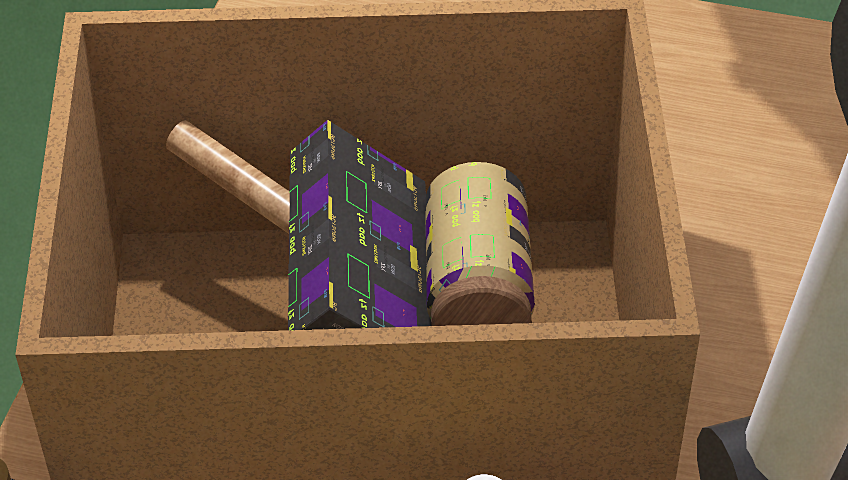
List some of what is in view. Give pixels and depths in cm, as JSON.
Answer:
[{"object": "jar", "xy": [478, 247], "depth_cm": 119.1}]

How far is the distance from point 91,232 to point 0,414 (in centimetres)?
108.1

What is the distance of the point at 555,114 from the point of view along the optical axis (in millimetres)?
1335

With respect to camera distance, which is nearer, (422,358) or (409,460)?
(422,358)

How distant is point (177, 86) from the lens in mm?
1302

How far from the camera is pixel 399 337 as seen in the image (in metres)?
1.071

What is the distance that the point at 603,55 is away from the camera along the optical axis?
129.3cm

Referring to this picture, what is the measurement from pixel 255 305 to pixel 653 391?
0.373 m

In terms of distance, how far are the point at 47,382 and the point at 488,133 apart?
411 millimetres

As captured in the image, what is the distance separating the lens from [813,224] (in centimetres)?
142.3

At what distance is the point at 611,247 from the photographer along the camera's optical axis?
4.570 ft

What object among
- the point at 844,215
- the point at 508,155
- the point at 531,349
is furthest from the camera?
the point at 508,155

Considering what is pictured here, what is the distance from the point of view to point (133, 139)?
4.398 ft

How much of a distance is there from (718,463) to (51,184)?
17.67 inches

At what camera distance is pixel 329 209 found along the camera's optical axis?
1196 millimetres

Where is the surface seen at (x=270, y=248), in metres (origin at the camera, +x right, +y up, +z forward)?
(-0.118, -0.007, 1.407)

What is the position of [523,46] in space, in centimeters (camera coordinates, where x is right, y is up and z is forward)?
(7.0, 13.6, 128.4)

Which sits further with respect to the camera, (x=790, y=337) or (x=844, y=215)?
(x=790, y=337)
